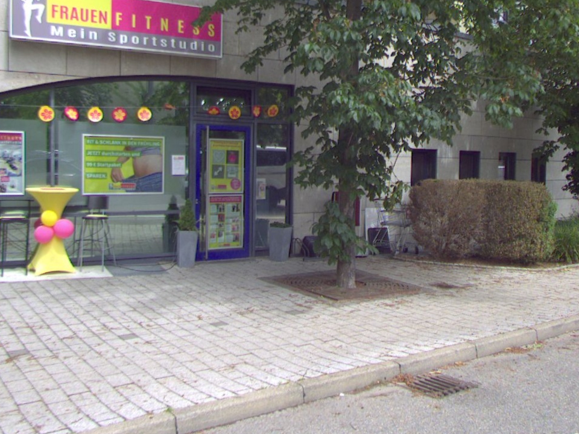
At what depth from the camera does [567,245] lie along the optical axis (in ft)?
35.6

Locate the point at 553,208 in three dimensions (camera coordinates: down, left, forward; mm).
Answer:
(-225, -7757, 15292)

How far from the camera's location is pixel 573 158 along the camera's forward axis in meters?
12.5

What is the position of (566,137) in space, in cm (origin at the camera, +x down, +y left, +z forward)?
(-158, -625, 1173)

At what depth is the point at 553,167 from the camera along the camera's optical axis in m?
15.1

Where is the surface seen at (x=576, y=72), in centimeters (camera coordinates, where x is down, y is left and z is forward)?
(-241, -546, 982)

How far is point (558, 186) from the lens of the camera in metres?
15.3

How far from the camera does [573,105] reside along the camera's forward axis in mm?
12213

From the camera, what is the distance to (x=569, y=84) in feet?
40.3

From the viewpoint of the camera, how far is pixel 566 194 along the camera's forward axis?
15.7 meters

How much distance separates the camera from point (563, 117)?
494 inches

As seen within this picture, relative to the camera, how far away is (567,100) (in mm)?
11772
